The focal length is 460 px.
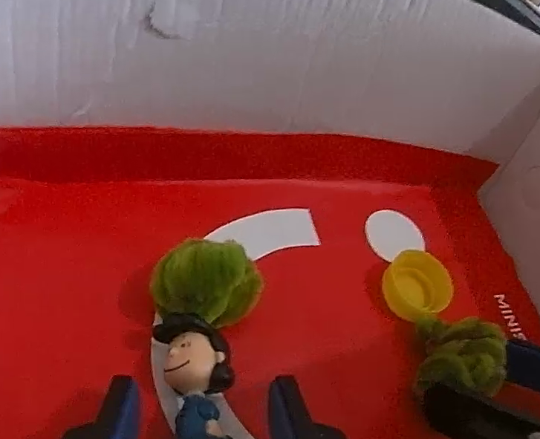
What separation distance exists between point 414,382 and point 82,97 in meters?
0.161

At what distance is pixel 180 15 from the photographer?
0.145 metres

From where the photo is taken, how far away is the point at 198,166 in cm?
19.1

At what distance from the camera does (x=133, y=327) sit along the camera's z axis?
14.4cm

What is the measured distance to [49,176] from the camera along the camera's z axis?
0.555ft

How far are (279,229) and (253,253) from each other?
0.061ft

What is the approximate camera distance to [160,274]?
13.7cm

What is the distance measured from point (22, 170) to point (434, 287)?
17.8 cm

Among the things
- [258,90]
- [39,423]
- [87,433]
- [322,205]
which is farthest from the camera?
[322,205]

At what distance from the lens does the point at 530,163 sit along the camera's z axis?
0.226 m

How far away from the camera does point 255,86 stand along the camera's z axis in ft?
0.574

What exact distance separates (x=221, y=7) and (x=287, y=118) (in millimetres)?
58

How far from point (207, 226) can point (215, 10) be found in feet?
0.277

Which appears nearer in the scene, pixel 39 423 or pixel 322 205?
pixel 39 423

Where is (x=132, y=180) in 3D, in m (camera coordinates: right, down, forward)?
(-0.057, -0.017, 0.184)

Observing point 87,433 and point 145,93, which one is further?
point 145,93

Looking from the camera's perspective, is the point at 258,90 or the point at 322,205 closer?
the point at 258,90

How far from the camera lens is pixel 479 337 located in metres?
0.154

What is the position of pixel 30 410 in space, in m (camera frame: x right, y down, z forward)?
(-0.071, 0.057, 0.114)

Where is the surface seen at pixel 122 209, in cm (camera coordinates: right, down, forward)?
(-5.8, -0.4, 17.5)

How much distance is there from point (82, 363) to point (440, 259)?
167 millimetres

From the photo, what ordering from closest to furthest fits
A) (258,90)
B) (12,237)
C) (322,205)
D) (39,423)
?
1. (39,423)
2. (12,237)
3. (258,90)
4. (322,205)

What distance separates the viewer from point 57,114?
154 millimetres
